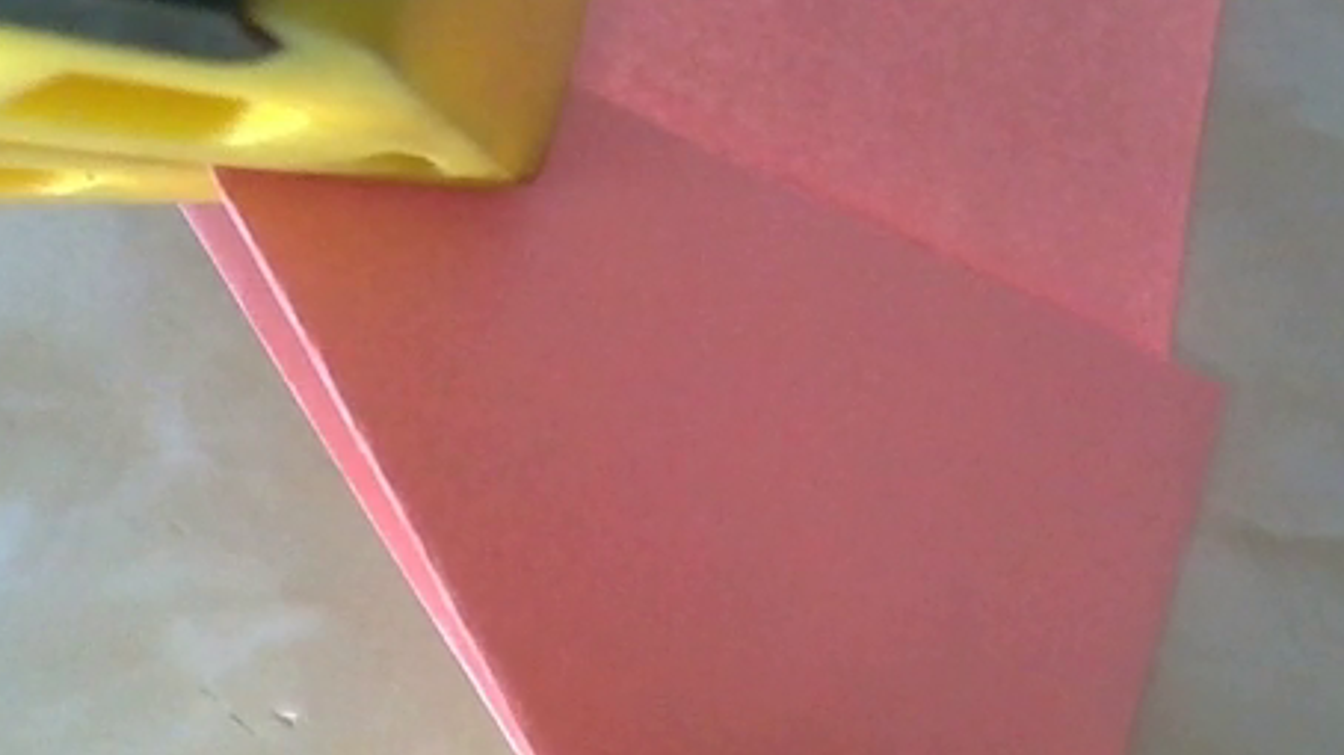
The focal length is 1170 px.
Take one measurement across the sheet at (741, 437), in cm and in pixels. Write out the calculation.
True span ≈ 8.6 cm
Edges: (307, 414), (1205, 463)
Span in the image = √((1205 − 307)² + (463 − 414)²) = 899 px
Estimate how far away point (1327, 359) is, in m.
0.109
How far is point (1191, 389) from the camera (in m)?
0.109
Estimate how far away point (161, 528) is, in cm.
11.2
